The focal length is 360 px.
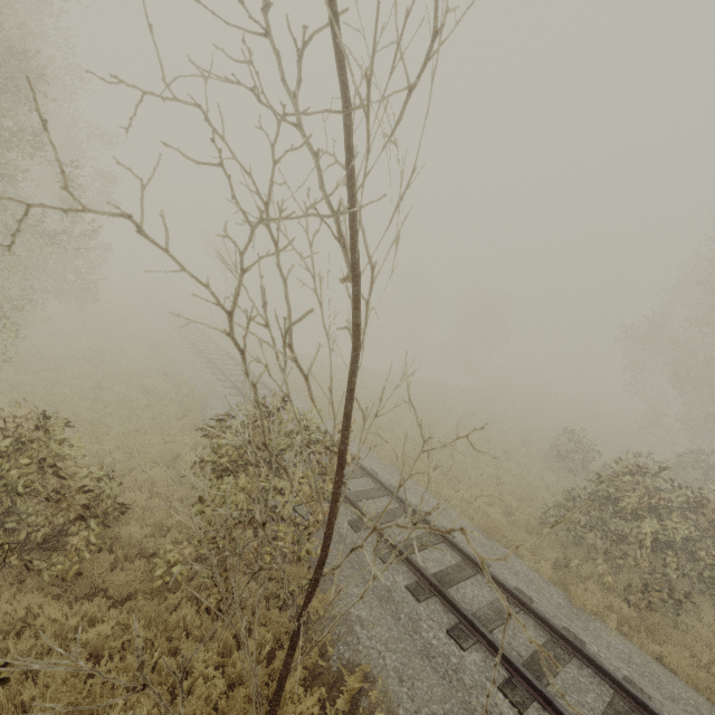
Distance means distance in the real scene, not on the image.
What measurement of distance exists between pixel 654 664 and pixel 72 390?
17911mm

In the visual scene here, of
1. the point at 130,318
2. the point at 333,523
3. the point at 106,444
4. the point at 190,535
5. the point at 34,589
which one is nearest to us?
the point at 333,523

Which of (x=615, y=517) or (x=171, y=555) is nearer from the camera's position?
(x=171, y=555)

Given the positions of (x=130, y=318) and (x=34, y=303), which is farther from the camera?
(x=130, y=318)

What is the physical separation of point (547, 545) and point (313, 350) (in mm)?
28619

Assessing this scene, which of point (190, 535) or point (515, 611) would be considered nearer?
point (515, 611)

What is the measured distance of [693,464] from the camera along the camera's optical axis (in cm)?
1684

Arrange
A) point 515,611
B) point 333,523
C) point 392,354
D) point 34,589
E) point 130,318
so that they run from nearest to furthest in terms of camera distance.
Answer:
point 333,523 → point 34,589 → point 515,611 → point 130,318 → point 392,354

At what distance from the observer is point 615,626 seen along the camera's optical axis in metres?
7.69

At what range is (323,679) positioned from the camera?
5594 mm

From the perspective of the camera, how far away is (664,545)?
30.5ft

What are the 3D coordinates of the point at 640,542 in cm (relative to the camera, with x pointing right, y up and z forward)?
(694, -453, 876)

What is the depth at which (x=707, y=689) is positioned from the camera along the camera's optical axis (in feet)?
22.4

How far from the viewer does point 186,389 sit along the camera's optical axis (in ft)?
47.6

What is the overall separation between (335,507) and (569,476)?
16754 millimetres

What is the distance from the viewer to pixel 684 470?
1653 centimetres

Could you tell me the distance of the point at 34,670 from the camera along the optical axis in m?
4.83

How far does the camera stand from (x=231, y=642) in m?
5.70

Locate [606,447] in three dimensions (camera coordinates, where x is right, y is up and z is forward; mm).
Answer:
(16774, -6069, 24125)

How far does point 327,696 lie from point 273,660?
3.19 ft

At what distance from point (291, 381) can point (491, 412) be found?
14756mm
